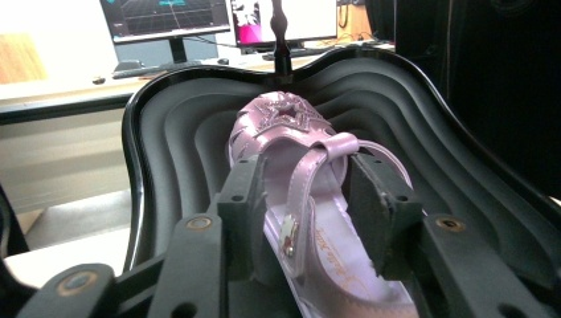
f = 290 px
Input: Let me know the depth of the point at (60, 45). Report lengths in m.
Output: 3.01m
Input: I'm wondering how far the point at (373, 53) is from the point at (60, 45). Report lengths in m.
Output: 3.80m
Input: From the camera, how far is the point at (470, 138) in m?
Output: 0.23m
